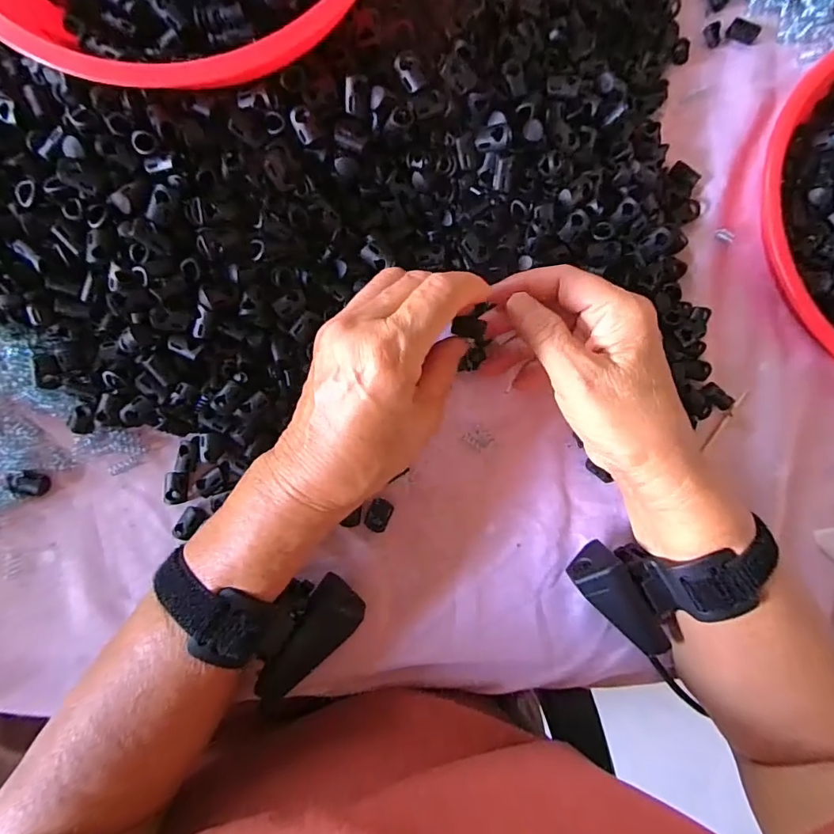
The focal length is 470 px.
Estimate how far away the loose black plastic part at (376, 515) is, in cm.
30.2
